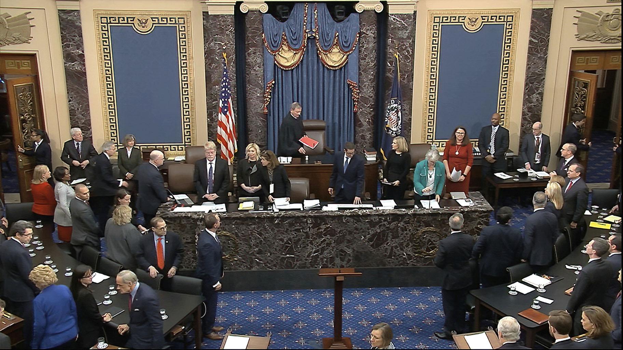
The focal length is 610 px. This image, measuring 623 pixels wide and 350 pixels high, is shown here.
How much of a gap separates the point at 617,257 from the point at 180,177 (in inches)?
246

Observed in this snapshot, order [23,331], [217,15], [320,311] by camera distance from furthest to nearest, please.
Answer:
[217,15], [320,311], [23,331]

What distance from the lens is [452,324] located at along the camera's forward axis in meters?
6.91

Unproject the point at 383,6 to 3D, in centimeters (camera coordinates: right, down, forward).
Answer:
(130, -302, 1098)

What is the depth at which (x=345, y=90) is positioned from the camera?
448 inches

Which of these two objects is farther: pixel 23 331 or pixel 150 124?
pixel 150 124

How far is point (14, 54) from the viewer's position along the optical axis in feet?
34.4

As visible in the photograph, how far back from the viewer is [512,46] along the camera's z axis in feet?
36.9

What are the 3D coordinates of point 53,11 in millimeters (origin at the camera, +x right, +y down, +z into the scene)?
(-4410, -2805, 10445)

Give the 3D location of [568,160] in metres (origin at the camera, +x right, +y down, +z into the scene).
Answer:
(3.86, -0.21, 9.18)

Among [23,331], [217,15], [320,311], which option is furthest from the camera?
[217,15]

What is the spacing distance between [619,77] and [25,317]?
15358 millimetres

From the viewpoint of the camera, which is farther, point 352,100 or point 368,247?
point 352,100

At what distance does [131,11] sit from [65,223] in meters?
4.38

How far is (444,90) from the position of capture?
11.4 m

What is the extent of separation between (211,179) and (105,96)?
360 cm

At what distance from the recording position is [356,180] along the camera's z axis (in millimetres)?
8773

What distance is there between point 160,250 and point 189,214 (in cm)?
104

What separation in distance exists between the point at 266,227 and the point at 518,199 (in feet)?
17.5

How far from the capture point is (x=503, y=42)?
442 inches

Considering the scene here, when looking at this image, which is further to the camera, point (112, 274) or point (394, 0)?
point (394, 0)

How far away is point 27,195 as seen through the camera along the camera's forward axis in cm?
1069

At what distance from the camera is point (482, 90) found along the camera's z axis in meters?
11.4
